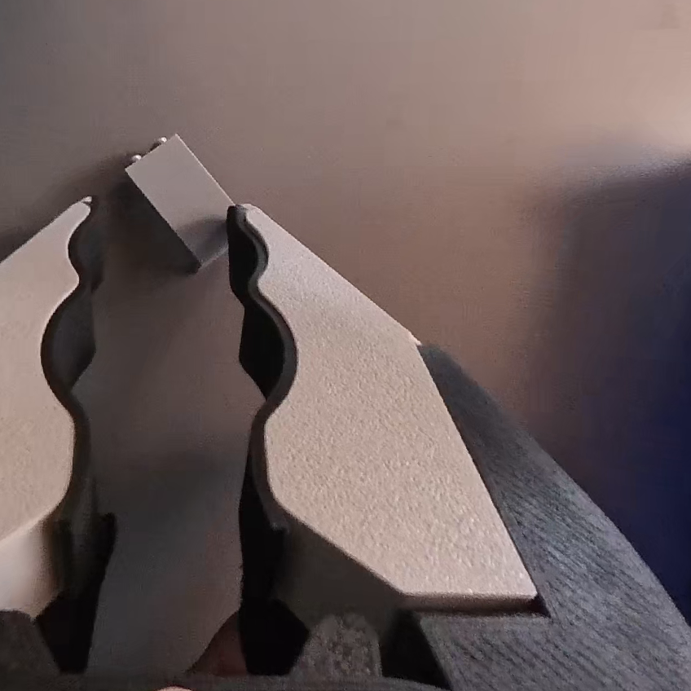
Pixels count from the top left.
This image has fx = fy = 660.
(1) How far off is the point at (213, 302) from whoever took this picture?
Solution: 15.4 centimetres
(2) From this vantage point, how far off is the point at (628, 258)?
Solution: 20.5 centimetres
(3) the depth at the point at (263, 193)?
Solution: 16.4 centimetres
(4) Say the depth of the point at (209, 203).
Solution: 14.9 centimetres
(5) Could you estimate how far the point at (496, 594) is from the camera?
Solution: 7.4 centimetres
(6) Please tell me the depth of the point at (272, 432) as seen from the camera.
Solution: 8.3 centimetres
